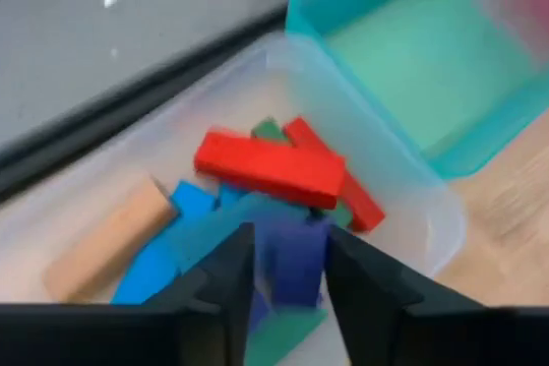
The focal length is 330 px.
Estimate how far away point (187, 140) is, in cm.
20.5
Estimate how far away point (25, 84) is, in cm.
20.6
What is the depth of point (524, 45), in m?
0.244
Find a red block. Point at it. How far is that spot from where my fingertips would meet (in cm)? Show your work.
Where the fingertips would meet: pixel (288, 244), depth ~ 11.0 cm
Red block: pixel (299, 174), depth ~ 15.9 cm
Forward = object depth - fingertip depth = 15.9 - 11.0 = 4.9 cm
Right of the fingertips ~ 1.0 cm
Down from the fingertips ~ -2.5 cm
Total distance = sqrt(forward**2 + right**2 + down**2) = sqrt(4.9**2 + 1.0**2 + (-2.5)**2) = 5.6 cm
